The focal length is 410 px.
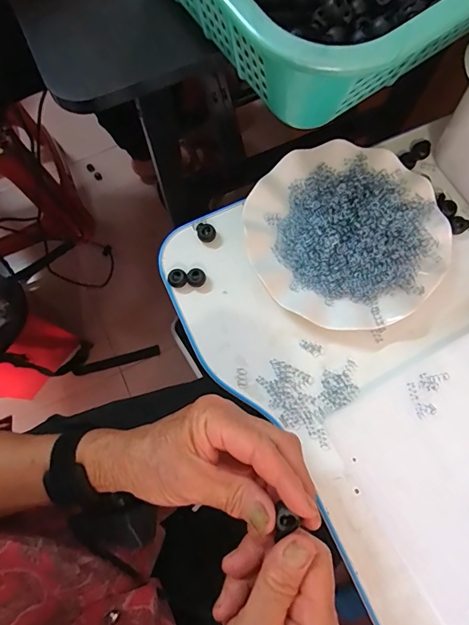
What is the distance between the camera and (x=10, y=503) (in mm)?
308

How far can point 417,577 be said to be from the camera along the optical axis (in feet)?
1.093

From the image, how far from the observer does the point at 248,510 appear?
0.798 ft

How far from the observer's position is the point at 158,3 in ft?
1.212

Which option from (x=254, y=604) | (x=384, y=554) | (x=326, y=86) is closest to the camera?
(x=254, y=604)

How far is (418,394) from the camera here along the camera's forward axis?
0.356m

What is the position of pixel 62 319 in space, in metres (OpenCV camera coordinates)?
(-0.467, 0.019, 1.110)

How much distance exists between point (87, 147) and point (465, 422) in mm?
1167

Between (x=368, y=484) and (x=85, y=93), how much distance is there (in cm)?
39.8

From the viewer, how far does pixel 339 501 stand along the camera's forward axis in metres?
0.348

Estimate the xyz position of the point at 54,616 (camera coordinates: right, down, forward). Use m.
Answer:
(-0.131, 0.222, 0.298)

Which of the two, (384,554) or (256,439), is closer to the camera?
(256,439)

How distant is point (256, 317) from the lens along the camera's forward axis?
38.3 cm

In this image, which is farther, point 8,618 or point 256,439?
point 8,618

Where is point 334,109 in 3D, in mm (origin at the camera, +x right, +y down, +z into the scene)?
(72, -145, 293)

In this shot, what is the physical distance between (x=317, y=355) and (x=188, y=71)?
0.267 metres

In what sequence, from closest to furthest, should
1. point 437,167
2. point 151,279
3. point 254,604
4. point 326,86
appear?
1. point 254,604
2. point 326,86
3. point 437,167
4. point 151,279

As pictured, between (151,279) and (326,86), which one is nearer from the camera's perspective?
(326,86)

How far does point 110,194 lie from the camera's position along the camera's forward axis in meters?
1.160

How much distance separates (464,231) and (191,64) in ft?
0.974

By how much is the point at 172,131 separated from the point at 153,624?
1.670 ft

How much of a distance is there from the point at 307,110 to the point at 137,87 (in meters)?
0.140

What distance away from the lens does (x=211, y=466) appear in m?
0.258
